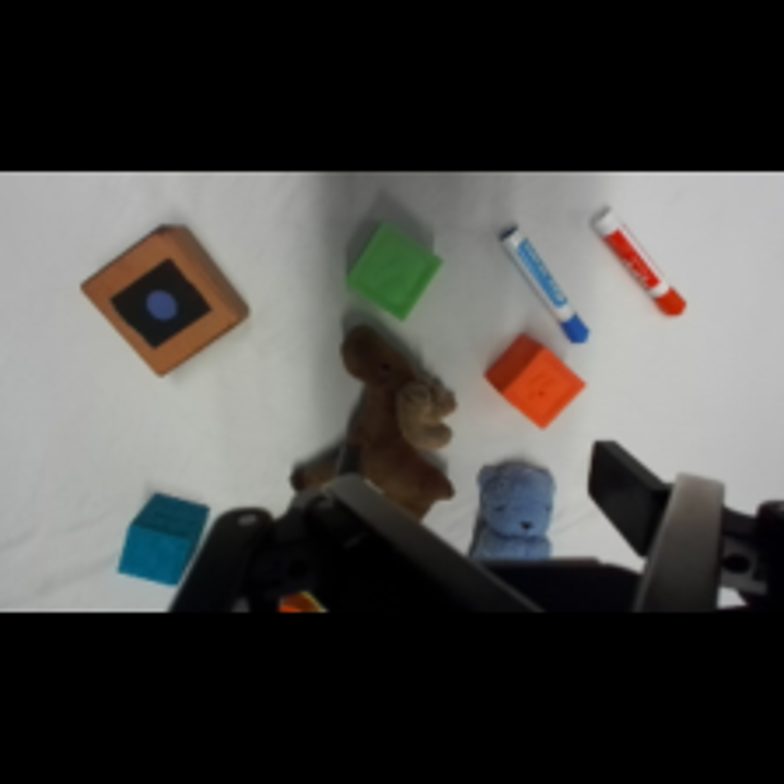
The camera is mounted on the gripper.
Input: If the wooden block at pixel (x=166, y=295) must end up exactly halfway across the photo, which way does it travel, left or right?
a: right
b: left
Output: a
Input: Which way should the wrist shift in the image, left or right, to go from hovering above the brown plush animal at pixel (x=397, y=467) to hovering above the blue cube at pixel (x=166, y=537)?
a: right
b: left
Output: b
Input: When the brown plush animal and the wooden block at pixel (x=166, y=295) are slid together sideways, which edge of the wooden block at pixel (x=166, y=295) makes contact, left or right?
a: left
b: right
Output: b
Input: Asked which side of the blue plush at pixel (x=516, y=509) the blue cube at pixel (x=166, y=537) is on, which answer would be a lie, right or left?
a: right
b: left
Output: a
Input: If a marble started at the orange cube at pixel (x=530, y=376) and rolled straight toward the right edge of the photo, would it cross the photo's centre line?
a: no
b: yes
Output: a
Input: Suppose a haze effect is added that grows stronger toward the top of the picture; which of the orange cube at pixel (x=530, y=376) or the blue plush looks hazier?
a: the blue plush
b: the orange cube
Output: b
